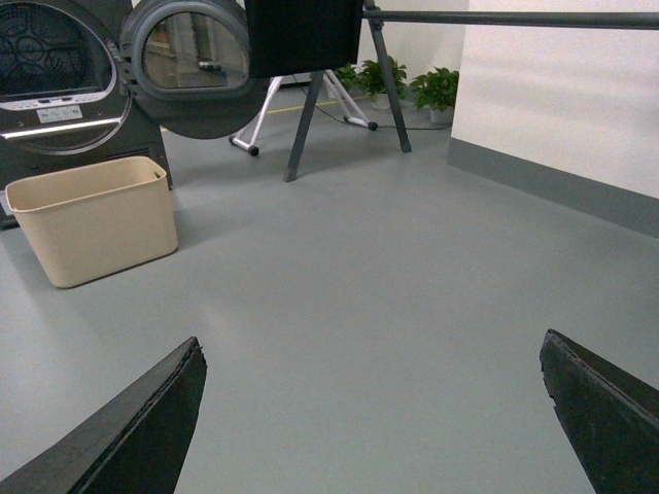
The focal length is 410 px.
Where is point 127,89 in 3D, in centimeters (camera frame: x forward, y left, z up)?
(129.0, 64.3, 51.8)

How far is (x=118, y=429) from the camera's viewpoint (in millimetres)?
69

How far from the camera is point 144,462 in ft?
0.242

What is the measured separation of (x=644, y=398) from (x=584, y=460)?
0.067 feet

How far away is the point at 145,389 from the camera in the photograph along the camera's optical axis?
3.10 inches

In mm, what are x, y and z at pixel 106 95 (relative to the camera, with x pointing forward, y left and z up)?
(1267, 696, 490)

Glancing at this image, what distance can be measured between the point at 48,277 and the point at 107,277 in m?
0.134

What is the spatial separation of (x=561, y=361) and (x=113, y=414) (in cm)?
9.2

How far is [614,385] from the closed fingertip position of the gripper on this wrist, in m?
0.052

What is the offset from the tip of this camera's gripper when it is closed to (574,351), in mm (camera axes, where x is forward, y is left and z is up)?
(-11, -46, 1)

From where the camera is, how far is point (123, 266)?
3.630 feet

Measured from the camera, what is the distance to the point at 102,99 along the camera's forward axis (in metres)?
1.264

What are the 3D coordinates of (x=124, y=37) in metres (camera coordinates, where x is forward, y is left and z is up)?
(1.186, 0.601, 0.628)

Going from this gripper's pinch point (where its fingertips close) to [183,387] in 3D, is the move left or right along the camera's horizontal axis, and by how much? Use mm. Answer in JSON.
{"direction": "left", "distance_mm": 39}

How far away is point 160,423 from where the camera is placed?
7.8 centimetres

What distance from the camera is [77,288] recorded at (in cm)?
107.1

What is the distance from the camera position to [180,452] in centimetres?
8.7

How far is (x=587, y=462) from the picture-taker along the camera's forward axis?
0.276ft

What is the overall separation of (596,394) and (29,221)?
3.783 ft
